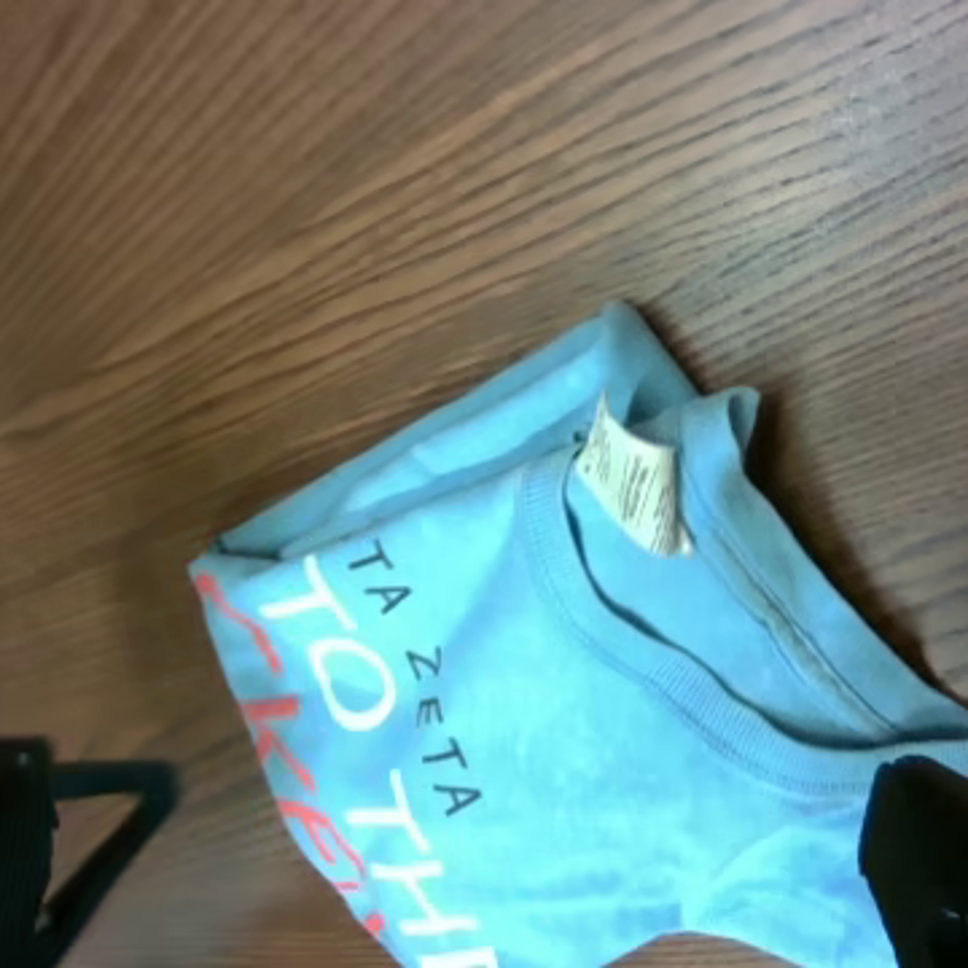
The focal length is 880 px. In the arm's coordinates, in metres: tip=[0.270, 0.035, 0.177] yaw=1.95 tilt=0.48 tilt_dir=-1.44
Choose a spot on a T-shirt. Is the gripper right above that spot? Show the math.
T-shirt: pixel (576, 716)
Where the gripper would land: (715, 472)
Offset right in the image ~ -0.037 m
Offset up in the image ~ -0.088 m
Image right, in the arm's axes = (cos(yaw), sin(yaw)) = (cos(1.95), sin(1.95)) = (-0.370, 0.929)
Image up, in the arm's axes = (-sin(yaw), cos(yaw)) = (-0.929, -0.370)
Move = offset right * image right + offset up * image up = -0.037 * (-0.370, 0.929) + (-0.088) * (-0.929, -0.370) = (0.095, -0.002) m
New position = tip + move = (0.270, 0.035) + (0.095, -0.002) = (0.365, 0.033) m
Length of the move = sqrt(0.095**2 + (-0.002)**2) = 0.095 m
Lined up (within 0.02 m)? 0.095 >= 0.02, so no
